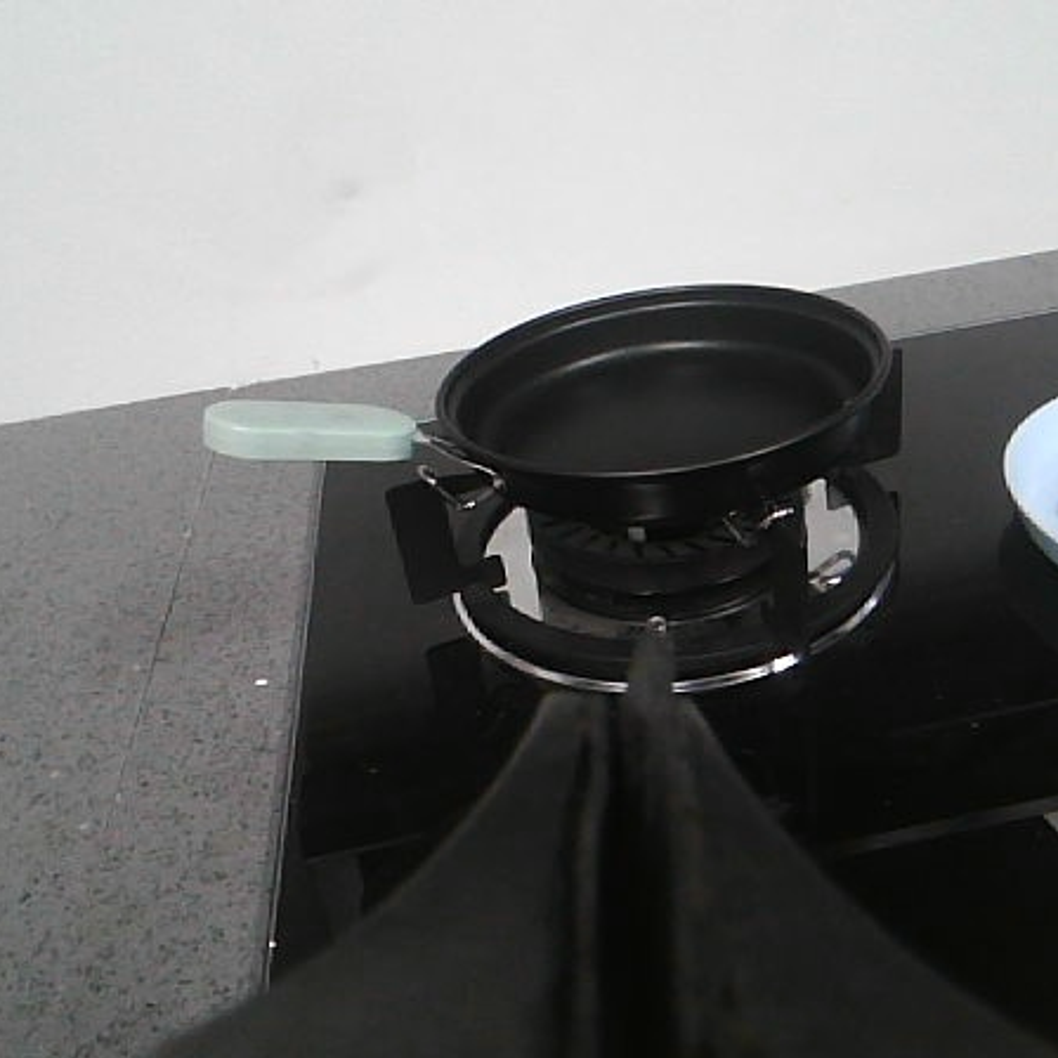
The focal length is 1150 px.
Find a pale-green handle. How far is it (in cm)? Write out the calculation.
Pixel: (253, 430)
Endpoints: (204, 429), (416, 429)
Size in the image = 416 − 204 = 212 px
True size ≈ 6.3 cm
Depth = focal length × true size / size in the image = 1150 × 6.3 / 212 = 34.2 cm
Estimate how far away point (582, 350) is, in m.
0.486
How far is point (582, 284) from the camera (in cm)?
69.1
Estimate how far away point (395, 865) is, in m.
0.347
